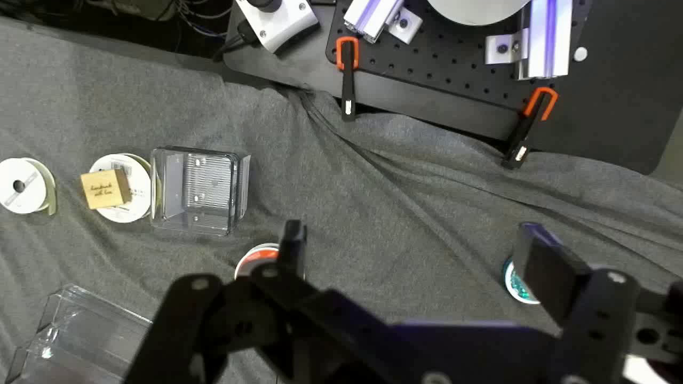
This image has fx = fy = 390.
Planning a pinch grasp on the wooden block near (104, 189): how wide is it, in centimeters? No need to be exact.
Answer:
approx. 6 centimeters
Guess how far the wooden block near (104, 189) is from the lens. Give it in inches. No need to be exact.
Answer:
approx. 21 inches
